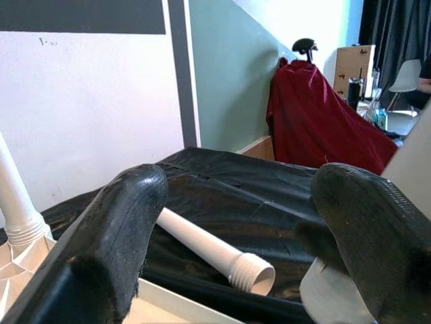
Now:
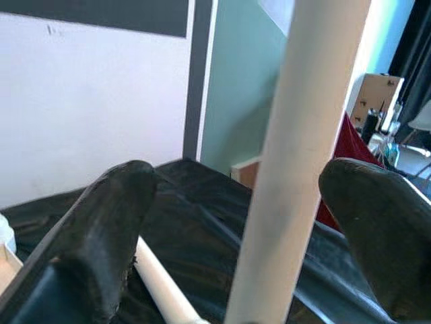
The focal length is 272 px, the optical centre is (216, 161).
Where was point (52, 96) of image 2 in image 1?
[56, 104]
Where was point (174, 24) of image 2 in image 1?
[153, 24]
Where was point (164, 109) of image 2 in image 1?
[159, 105]
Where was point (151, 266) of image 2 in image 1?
[186, 226]
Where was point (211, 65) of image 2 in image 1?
[193, 58]
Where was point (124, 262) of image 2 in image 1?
on the gripper
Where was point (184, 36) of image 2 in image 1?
[164, 34]
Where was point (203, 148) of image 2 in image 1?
[201, 137]
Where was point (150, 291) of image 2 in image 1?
[191, 244]
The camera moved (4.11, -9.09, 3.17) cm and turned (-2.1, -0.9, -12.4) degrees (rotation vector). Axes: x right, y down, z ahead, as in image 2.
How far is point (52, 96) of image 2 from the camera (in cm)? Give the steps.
Match in image 1: (56, 104)
Lens distortion: small
With the camera's turn undone = (56, 104) rotated by (2.1, 0.9, 12.4) degrees = (77, 61)
Shift in y = 61 - 96 = -35 px
Pixels from centre = 61 - 161 = -100 px
Depth = (focal length * move down - pixels from centre * move ahead) / shift = (272 * (-9.09) - (-100) * 3.17) / (-35) = (-2472.48 - (-317)) / (-35) = -2155.48 / (-35) = 61.6 cm
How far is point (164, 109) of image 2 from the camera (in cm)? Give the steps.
Match in image 1: (159, 105)
Lens distortion: small
With the camera's turn undone = (159, 105) rotated by (2.1, 0.9, 12.4) degrees = (177, 84)
Shift in y = 84 - 109 = -25 px
Pixels from centre = 84 - 161 = -77 px
Depth = (focal length * move down - pixels from centre * move ahead) / shift = (272 * (-9.09) - (-77) * 3.17) / (-25) = (-2472.48 - (-244.09)) / (-25) = -2228.39 / (-25) = 89.1 cm
